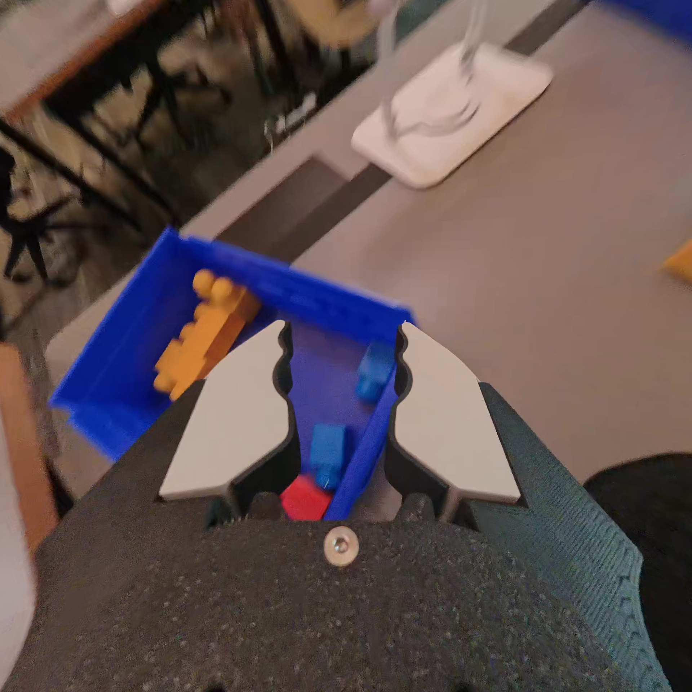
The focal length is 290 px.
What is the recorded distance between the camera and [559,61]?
376mm

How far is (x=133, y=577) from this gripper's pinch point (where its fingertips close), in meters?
0.11

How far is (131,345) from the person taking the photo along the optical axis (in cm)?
32.1

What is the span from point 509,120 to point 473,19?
0.420 ft

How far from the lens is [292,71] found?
1.60 metres

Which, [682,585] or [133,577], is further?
[682,585]

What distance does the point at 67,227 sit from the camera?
1.60m

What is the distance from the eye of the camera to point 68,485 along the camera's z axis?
1.221 ft

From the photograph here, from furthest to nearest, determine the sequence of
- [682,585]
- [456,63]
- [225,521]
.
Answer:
1. [456,63]
2. [682,585]
3. [225,521]

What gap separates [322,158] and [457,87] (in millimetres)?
203

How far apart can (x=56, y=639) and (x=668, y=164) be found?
19.95 inches

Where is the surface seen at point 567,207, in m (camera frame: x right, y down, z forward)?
(0.238, -0.149, 0.312)

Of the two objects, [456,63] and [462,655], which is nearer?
[462,655]

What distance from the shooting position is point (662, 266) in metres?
0.27

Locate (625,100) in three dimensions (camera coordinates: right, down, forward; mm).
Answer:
(322, -283, 334)

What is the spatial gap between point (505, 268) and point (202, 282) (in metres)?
0.34

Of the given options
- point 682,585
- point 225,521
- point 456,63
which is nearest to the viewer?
point 225,521

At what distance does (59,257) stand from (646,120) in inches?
100.22

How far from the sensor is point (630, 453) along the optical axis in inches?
9.25

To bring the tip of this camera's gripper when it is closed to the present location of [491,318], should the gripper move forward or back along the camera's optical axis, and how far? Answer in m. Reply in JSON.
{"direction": "forward", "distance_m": 0.153}

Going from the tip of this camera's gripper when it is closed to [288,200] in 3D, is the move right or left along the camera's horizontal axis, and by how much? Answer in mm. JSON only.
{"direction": "left", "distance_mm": 82}

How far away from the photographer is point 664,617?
0.631 ft

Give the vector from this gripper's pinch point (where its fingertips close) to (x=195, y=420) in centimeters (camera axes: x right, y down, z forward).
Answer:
(-3.8, 2.9, -6.7)

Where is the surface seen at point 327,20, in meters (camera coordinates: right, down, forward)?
(-0.016, -0.267, 0.238)

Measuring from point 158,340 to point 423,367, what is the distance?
35.0cm

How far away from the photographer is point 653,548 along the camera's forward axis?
0.20 metres

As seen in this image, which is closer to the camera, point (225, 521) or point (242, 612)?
point (242, 612)
